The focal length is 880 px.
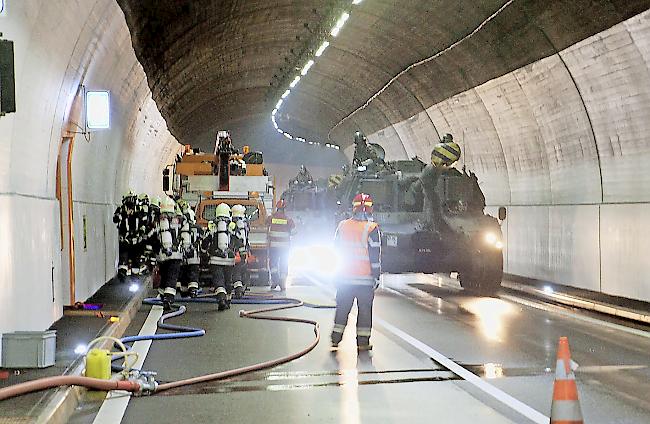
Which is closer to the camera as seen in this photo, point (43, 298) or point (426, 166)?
point (43, 298)

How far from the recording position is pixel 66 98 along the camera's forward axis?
38.5 ft

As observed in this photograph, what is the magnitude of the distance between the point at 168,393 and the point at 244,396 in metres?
0.74

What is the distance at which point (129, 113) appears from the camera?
60.3 feet

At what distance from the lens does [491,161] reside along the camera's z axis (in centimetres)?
2289

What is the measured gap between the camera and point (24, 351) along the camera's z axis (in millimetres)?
8555

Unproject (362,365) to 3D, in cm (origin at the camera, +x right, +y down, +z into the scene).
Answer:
(41, 169, 969)

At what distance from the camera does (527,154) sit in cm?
2039

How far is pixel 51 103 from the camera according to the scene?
1073 cm

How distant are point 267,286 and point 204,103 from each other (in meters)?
13.0

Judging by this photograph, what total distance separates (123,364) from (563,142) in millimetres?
11638

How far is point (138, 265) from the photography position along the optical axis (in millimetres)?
17688

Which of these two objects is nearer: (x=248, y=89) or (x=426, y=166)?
(x=426, y=166)

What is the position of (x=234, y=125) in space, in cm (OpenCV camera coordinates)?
(-416, -397, 4050)

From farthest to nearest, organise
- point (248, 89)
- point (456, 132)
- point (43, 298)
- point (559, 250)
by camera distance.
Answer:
1. point (248, 89)
2. point (456, 132)
3. point (559, 250)
4. point (43, 298)

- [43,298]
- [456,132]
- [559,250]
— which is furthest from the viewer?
[456,132]

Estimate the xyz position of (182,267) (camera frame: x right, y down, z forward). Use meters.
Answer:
(-2.61, 1.02, 16.14)

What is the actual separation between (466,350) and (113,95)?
27.5 ft

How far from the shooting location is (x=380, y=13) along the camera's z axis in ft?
61.5

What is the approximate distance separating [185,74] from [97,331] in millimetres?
13697

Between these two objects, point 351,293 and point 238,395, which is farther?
point 351,293

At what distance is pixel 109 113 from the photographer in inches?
541

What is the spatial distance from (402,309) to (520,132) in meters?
6.82
